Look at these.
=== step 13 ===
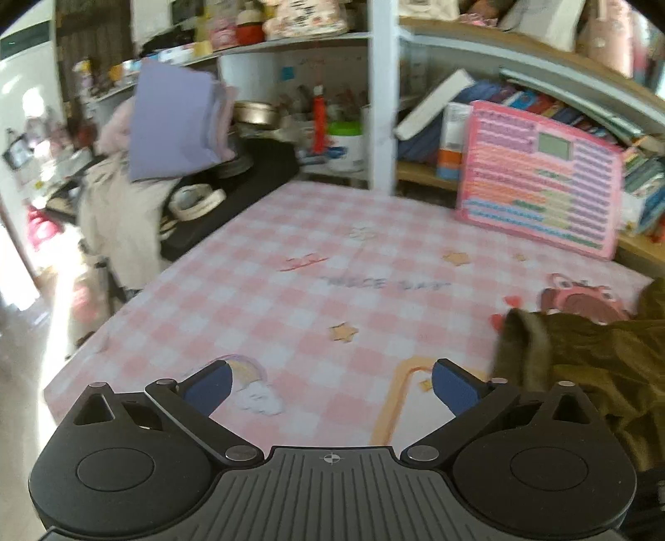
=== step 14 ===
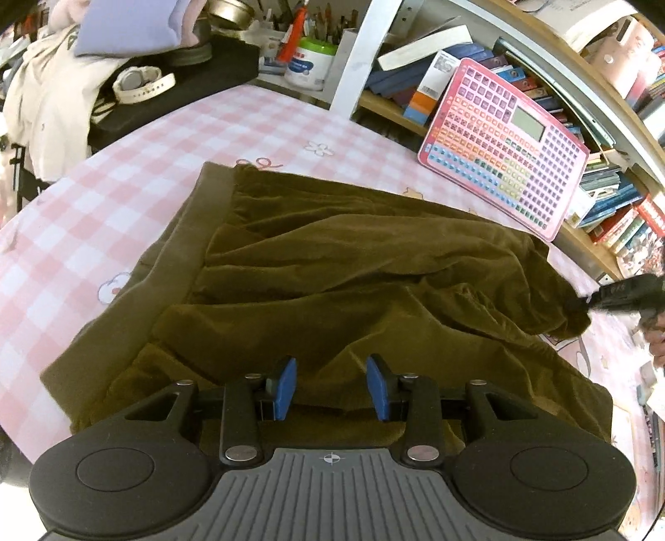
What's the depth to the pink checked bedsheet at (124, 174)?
9.7 inches
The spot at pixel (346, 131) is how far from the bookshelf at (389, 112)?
3.9 inches
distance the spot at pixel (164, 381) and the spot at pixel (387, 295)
6.1 inches
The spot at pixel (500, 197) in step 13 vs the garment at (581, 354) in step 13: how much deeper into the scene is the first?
7.9 inches
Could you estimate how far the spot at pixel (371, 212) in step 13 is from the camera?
19.7 inches
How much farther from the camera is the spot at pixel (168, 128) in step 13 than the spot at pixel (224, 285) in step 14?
9.4 inches
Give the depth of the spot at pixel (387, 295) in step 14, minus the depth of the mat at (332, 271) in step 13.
-6.5 inches
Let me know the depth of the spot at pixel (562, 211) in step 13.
16.1 inches
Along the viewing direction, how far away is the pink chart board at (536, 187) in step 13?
16.4 inches
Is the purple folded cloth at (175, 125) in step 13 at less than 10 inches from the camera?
no
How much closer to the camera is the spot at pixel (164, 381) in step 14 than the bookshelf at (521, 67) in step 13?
11.4 inches
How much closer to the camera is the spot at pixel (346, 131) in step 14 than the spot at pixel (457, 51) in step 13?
3.4 inches
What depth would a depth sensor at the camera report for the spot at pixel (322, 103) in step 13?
20.6 inches
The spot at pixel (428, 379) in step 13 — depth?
10.3 inches
